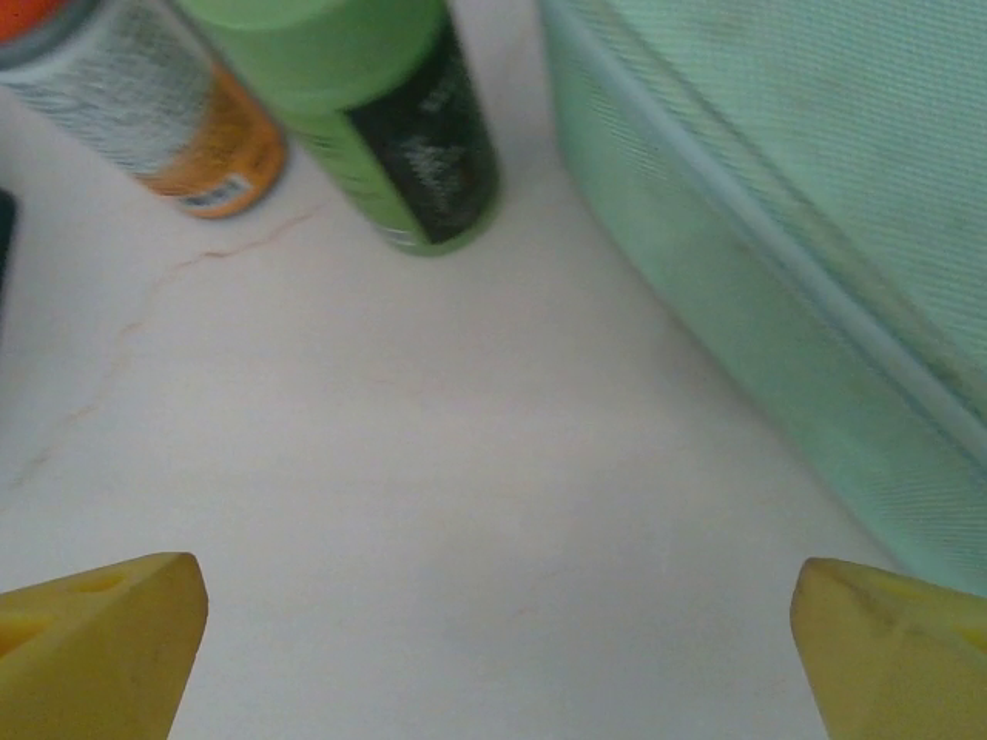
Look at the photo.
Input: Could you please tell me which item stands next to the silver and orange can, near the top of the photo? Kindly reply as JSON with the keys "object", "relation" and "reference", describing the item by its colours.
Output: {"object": "green container with a black label", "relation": "next to", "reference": "silver and orange can"}
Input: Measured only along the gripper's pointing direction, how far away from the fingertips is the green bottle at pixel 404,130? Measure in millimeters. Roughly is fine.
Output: 78 mm.
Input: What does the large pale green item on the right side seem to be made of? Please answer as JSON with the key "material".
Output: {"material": "woven mesh fabric"}
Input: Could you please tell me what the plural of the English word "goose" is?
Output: The plural of "goose" is "geese".
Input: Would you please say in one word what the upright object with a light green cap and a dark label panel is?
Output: Bottle
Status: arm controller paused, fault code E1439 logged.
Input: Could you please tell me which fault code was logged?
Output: Fault code E1439
